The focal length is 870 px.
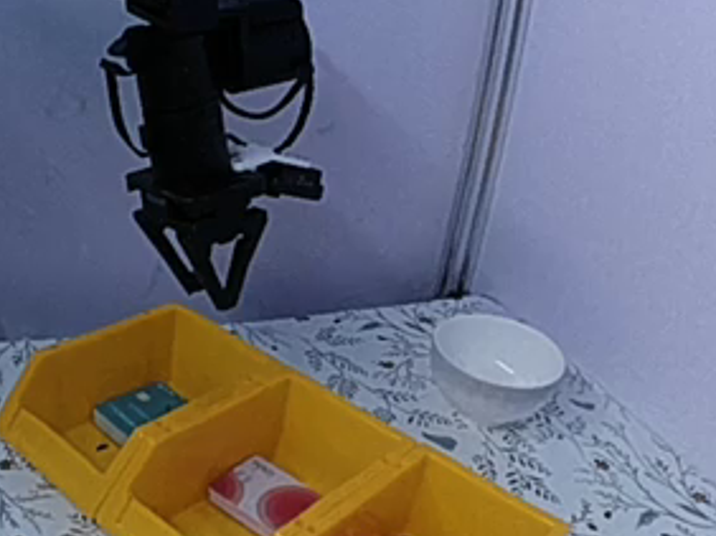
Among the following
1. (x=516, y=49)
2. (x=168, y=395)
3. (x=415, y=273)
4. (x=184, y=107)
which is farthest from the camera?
(x=415, y=273)

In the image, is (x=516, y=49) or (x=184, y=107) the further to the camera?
(x=516, y=49)

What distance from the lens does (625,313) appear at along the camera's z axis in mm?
808

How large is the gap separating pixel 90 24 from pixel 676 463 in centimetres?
64.7

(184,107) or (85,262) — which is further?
(85,262)

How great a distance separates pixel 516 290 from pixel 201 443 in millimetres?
480

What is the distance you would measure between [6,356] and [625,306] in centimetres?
56.8

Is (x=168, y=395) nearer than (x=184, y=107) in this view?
No

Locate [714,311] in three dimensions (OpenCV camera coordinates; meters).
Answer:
(0.310, 0.042, 0.712)

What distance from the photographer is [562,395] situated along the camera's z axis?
32.09 inches

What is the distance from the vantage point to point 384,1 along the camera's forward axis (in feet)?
2.718

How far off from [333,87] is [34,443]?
46.0cm

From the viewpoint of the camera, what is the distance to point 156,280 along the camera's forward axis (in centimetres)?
85.0

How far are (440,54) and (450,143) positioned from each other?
0.104 metres

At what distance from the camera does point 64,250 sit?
2.578ft

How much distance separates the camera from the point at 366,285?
0.978 metres

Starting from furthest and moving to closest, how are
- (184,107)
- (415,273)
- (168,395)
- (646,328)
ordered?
(415,273) > (646,328) > (168,395) > (184,107)

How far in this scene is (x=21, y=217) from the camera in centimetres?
75.0

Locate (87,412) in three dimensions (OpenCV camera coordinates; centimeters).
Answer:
(-20.2, 11.3, 63.0)

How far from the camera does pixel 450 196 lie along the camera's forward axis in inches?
38.57

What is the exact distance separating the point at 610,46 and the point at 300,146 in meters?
0.321

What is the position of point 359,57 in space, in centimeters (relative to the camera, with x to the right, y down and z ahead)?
(0.4, -20.7, 84.3)

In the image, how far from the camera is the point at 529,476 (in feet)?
2.275
